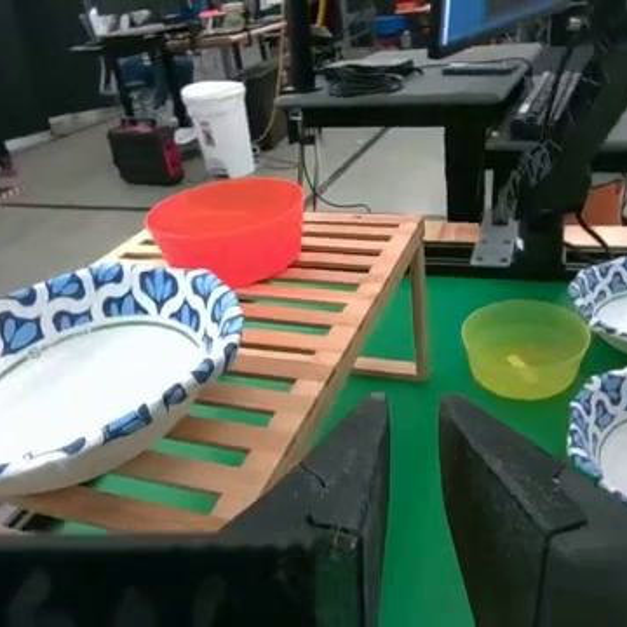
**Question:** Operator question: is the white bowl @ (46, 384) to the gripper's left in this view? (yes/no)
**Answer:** yes

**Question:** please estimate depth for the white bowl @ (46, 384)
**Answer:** 0.306 metres

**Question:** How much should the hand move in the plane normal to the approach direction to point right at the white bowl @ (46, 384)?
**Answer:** 0.183 metres to the left, 0.082 metres down

